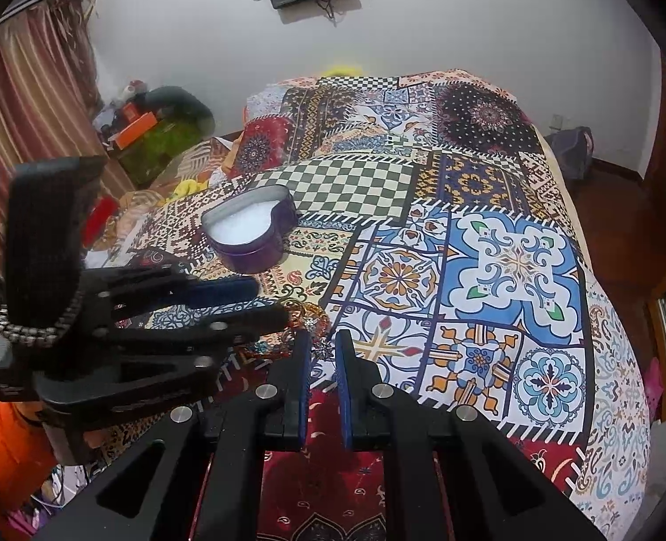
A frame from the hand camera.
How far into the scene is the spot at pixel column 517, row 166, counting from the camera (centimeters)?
40.7
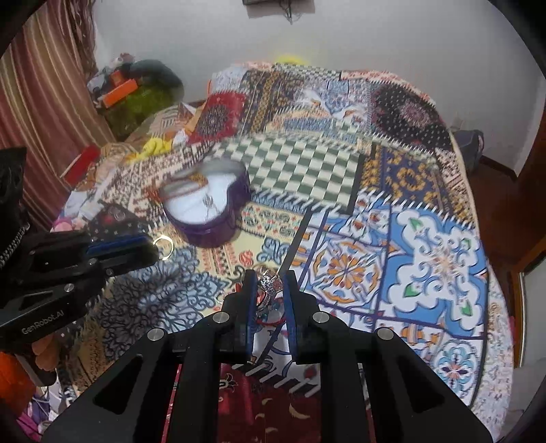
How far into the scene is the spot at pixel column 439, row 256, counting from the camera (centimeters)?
14.9
